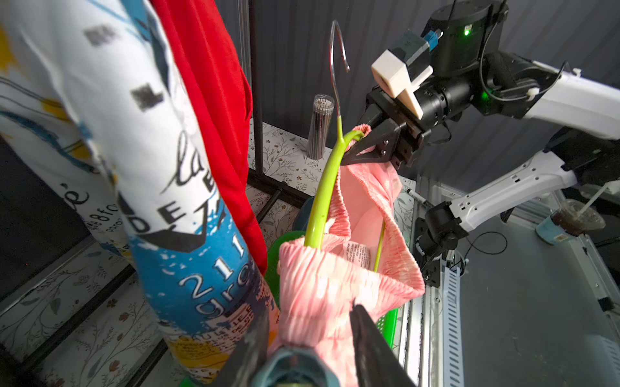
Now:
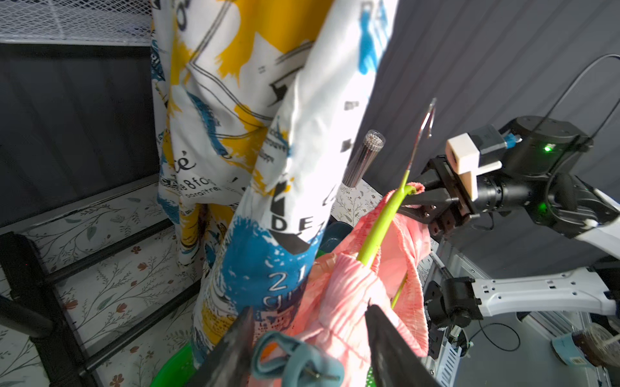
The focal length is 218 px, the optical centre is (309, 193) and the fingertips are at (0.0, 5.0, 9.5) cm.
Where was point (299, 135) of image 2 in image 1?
[77, 105]
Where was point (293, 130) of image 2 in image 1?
[67, 101]
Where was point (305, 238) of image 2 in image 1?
[188, 229]
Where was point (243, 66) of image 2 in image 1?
[12, 47]
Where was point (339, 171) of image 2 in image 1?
[171, 137]
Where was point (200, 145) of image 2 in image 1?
[67, 169]
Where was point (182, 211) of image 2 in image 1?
[120, 248]
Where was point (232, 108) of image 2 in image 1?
[41, 108]
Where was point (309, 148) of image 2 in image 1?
[101, 118]
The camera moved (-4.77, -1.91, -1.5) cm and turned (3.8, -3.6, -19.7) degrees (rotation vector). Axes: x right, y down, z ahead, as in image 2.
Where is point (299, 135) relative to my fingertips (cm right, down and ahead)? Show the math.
Same point in image 1: (77, 105)
Lens distortion: small
With the camera's turn undone = (77, 105) rotated by (-3.8, 3.6, 19.7) degrees = (147, 62)
Disparity in x = 147 − 299 = -152 px
Pixels from centre = 147 − 309 = -162 px
Depth = (focal length × move right − pixels from centre × move ahead) / disparity = (218 × (-4.77) − (-162) × (-1.5)) / (-152) = (-1039.86 − 243) / (-152) = -1282.86 / (-152) = 8.4 cm
Right of the camera = (x − centre x) × depth / focal length = (299 − 309) × 8.4 / 218 = -0.4 cm
Down from the camera = (y − centre y) × depth / focal length = (135 − 193) × 8.4 / 218 = -2.2 cm
Offset = (right, down, depth) − fingertips = (-0.4, -2.2, 8.4) − (0.0, 5.0, 9.5) = (-0.4, -7.2, -1.1) cm
Between the fingers? no
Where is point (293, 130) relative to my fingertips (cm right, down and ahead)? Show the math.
Same point in image 1: (67, 101)
Lens distortion: small
With the camera's turn undone = (67, 101) rotated by (-3.8, 3.6, 19.7) degrees = (141, 56)
Disparity in x = 141 − 293 = -152 px
Pixels from centre = 141 − 309 = -168 px
Depth = (focal length × move right − pixels from centre × move ahead) / disparity = (218 × (-4.77) − (-168) × (-1.5)) / (-152) = (-1039.86 − 252) / (-152) = -1291.86 / (-152) = 8.5 cm
Right of the camera ≈ -0.6 cm
Down from the camera ≈ -2.3 cm
Offset = (right, down, depth) − fingertips = (-0.6, -2.3, 8.5) − (0.0, 5.0, 9.5) = (-0.6, -7.3, -1.0) cm
Between the fingers? no
